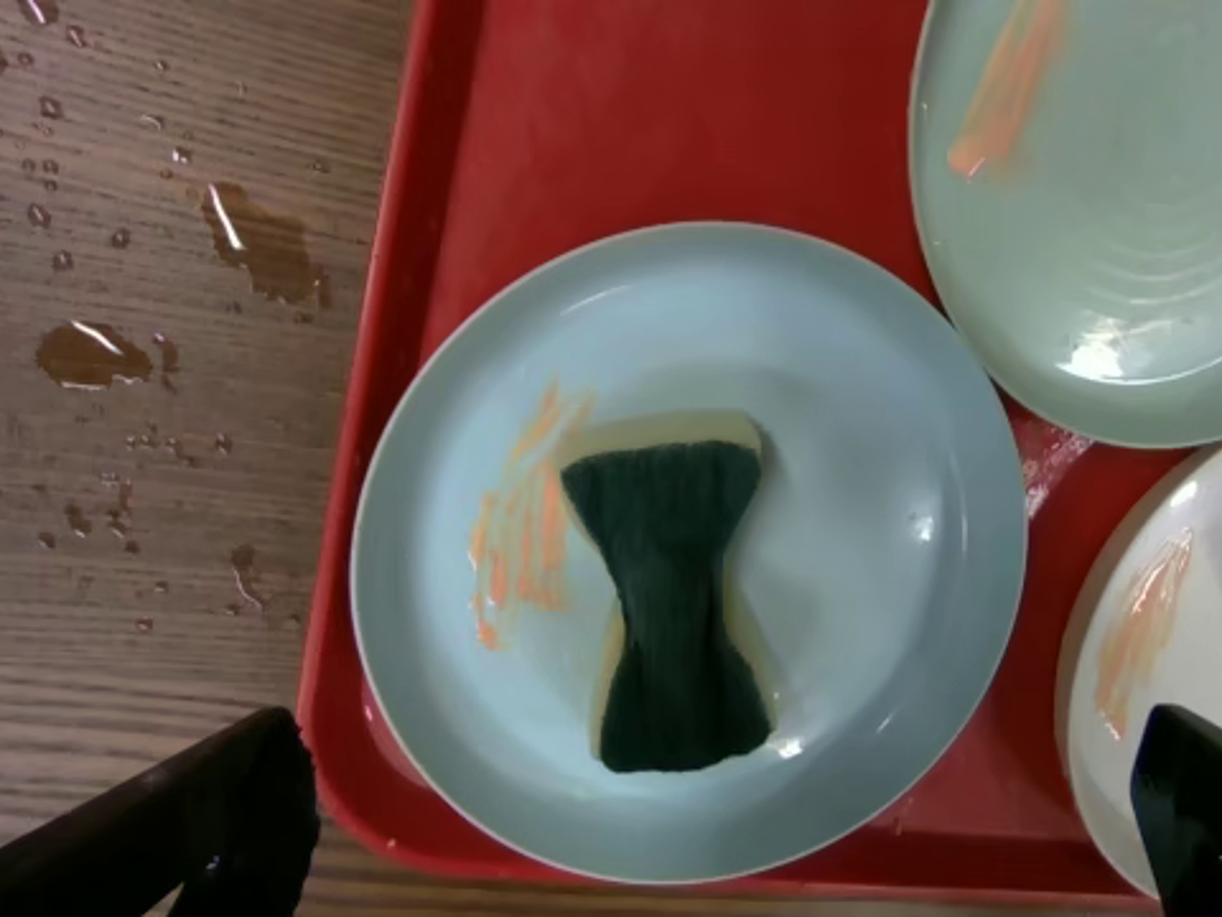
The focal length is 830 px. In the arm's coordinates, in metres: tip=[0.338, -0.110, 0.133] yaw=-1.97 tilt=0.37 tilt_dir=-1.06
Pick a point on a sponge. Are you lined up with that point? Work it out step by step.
Sponge: at (658, 472)
Where the gripper would land: (611, 520)
Gap right in the picture ≈ 0.011 m
Gap up in the picture ≈ 0.012 m
Picture right, in the arm's axes = (cos(yaw), sin(yaw)) = (cos(-1.97), sin(-1.97)) = (-0.389, -0.921)
Picture up, in the arm's axes = (-sin(yaw), cos(yaw)) = (0.921, -0.389)
Move = gap right × picture right + gap up × picture up = 0.011 × (-0.389, -0.921) + 0.012 × (0.921, -0.389) = (0.007, -0.015) m
Target = tip + move = (0.338, -0.110) + (0.007, -0.015) = (0.345, -0.125) m
Length of the move = √(0.007² + (-0.015)²) = 0.017 m
Lined up (within 0.02 m)? 0.017 < 0.02, so yes
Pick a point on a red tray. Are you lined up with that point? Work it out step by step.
Red tray: at (612, 115)
Where the gripper would land: (611, 520)
Gap right in the picture ≈ 0.003 m
Gap up in the picture ≈ 0.102 m
Picture right, in the arm's axes = (cos(yaw), sin(yaw)) = (cos(-1.97), sin(-1.97)) = (-0.389, -0.921)
Picture up, in the arm's axes = (-sin(yaw), cos(yaw)) = (0.921, -0.389)
Move = gap right × picture right + gap up × picture up = 0.003 × (-0.389, -0.921) + 0.102 × (0.921, -0.389) = (0.093, -0.042) m
Target = tip + move = (0.338, -0.110) + (0.093, -0.042) = (0.431, -0.152) m
Length of the move = √(0.093² + (-0.042)²) = 0.102 m
Lined up (within 0.02 m)? 0.102 ≥ 0.02, so no
